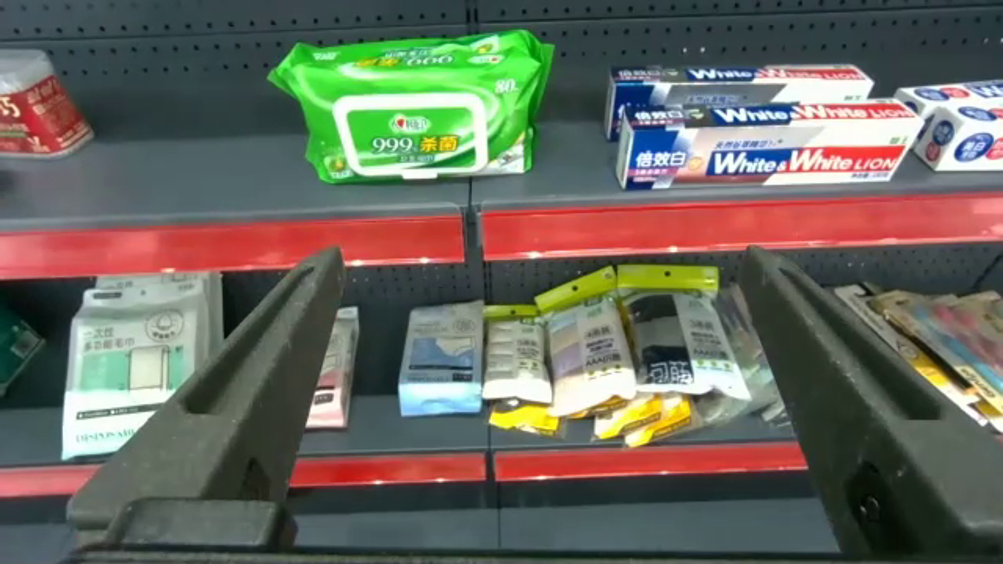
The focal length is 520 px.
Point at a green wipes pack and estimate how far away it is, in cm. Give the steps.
Location: (419, 104)
Opposite edges: (305, 113), (540, 100)
Size in the image = √((540 - 305)² + (113 - 100)²) = 235 px
Actual size ≈ 18.4 cm
Distance = focal length × actual size / size in the image = 520 × 18.4 / 235 = 40.7 cm
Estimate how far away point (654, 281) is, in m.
0.84
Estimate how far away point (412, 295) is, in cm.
88.6
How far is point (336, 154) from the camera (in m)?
0.43
